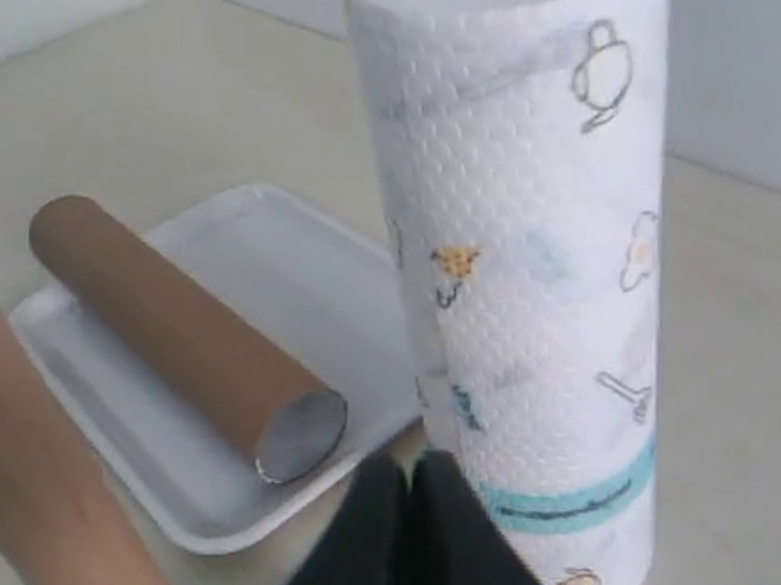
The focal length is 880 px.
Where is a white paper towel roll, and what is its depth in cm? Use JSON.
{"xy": [508, 24], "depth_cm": 19.9}
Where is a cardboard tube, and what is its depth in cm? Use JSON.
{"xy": [257, 395], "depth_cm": 39.9}
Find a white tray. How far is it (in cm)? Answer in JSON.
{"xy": [307, 282], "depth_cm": 53.8}
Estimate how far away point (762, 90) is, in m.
0.505
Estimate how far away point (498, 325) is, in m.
0.251
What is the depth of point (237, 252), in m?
0.578
